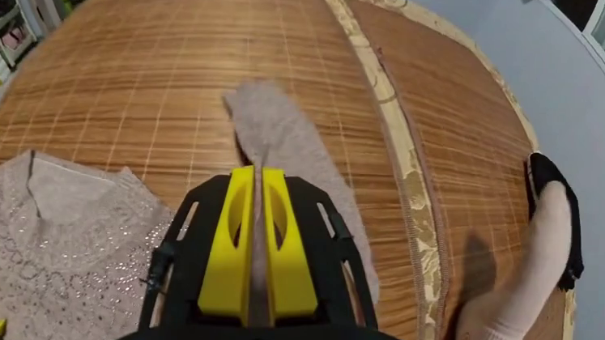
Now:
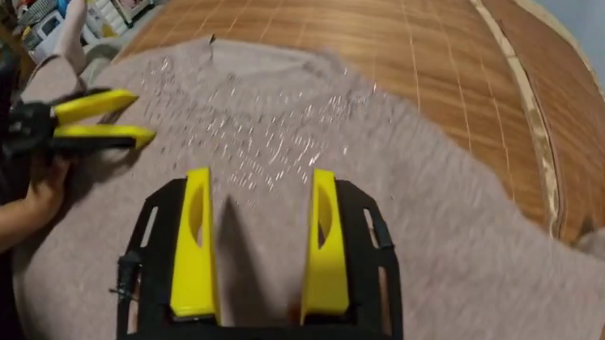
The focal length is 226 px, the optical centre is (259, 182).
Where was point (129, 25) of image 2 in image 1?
[12, 69]
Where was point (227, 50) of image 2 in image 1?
[44, 174]
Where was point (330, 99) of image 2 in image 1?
[129, 249]
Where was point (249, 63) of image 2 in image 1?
[58, 198]
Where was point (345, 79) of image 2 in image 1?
[144, 216]
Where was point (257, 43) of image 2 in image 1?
[70, 159]
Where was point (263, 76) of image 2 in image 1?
[69, 219]
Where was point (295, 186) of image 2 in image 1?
out of view
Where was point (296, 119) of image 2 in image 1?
[100, 279]
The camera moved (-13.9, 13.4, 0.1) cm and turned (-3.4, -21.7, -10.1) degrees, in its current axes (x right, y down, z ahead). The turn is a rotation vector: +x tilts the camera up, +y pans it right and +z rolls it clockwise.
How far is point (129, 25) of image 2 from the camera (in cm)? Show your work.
Same point in image 1: (12, 69)
Lens distortion: too large to triangulate
Depth by eye ≈ 163.1 cm
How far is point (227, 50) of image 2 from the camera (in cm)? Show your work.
Same point in image 1: (44, 174)
Lens distortion: too large to triangulate
Depth by eye ≈ 31.3 cm
